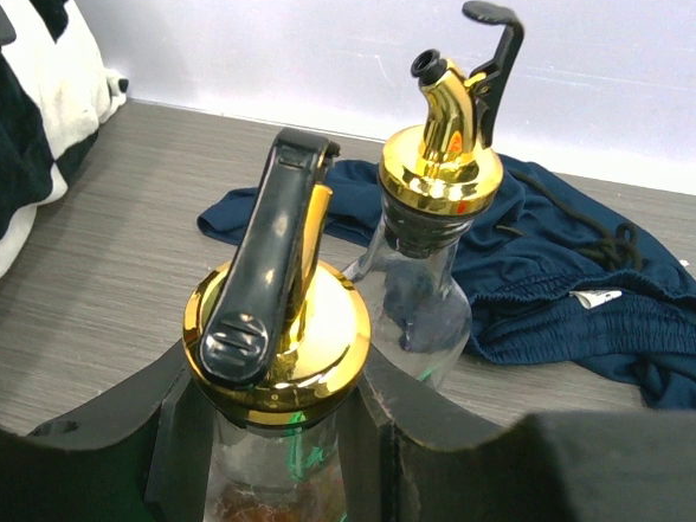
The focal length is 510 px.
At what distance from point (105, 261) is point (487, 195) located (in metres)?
0.39

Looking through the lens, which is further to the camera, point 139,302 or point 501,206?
point 501,206

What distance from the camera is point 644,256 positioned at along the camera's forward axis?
0.46 meters

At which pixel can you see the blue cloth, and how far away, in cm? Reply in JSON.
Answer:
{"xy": [617, 301], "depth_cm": 42.5}

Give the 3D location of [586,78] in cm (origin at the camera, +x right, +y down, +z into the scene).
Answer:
(23.4, -18.1, 54.3)

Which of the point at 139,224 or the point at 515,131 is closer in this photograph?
the point at 139,224

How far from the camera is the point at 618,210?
56.1cm

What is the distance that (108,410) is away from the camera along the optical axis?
7.9 cm

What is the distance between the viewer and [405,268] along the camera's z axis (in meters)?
0.18

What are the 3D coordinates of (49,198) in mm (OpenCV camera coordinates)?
(-267, -57, 429)

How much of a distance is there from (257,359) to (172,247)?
40.9cm

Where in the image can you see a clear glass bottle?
(279, 326)

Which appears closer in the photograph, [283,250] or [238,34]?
[283,250]

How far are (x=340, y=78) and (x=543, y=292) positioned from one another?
0.32m

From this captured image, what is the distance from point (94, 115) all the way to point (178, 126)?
14.5cm

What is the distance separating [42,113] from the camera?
0.39 meters

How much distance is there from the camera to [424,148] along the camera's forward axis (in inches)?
5.90

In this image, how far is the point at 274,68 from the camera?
1.896 feet

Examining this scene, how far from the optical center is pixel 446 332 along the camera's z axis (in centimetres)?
20.3
